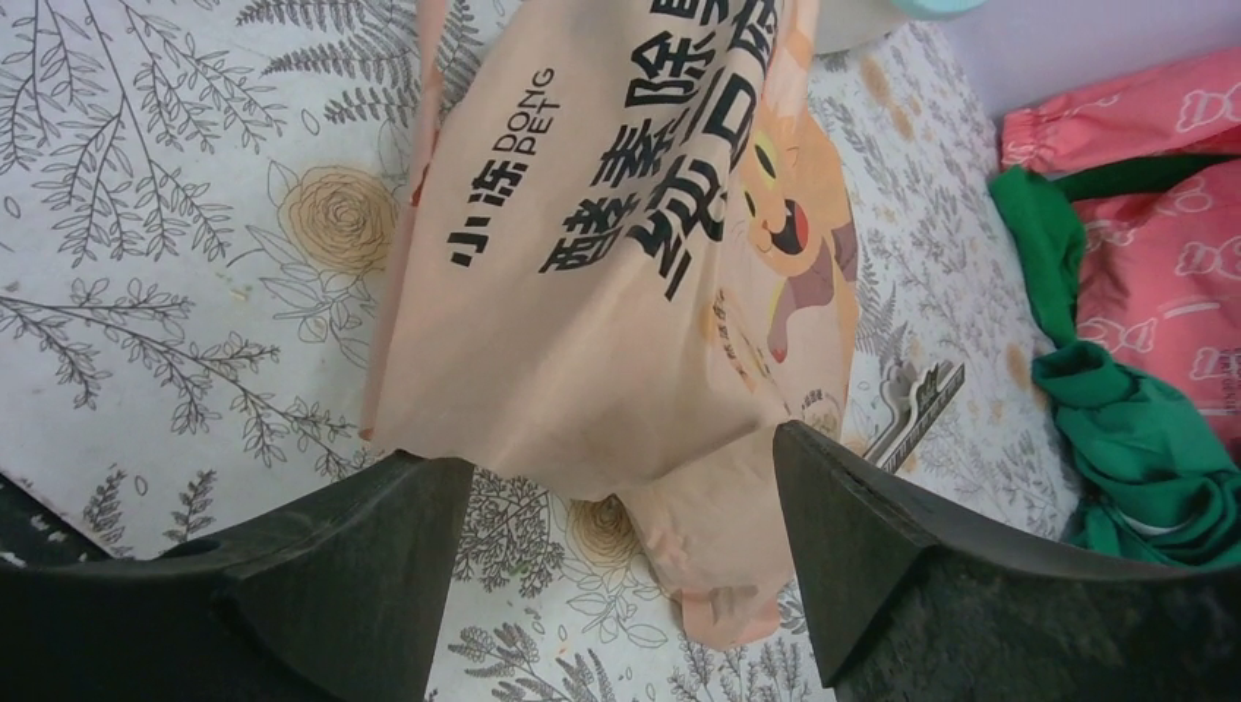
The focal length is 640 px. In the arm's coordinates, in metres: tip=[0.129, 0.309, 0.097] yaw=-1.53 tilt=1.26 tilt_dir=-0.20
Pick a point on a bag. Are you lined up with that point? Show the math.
Bag: pixel (618, 318)
Where the gripper would land if lowered vertically: (623, 435)
Error right in the picture ≈ -0.019 m
Error up in the picture ≈ 0.017 m
Picture right, in the arm's axes = (cos(yaw), sin(yaw)) = (cos(-1.53), sin(-1.53)) = (0.041, -0.999)
Picture up, in the arm's axes = (-sin(yaw), cos(yaw)) = (0.999, 0.041)
Move = error right × picture right + error up × picture up = -0.019 × (0.041, -0.999) + 0.017 × (0.999, 0.041) = (0.016, 0.020) m
New position = tip + move = (0.129, 0.309) + (0.016, 0.020) = (0.145, 0.329) m
Length of the move = √(0.016² + 0.020²) = 0.026 m
Lined up (within 0.02 m)? 0.026 ≥ 0.02, so no
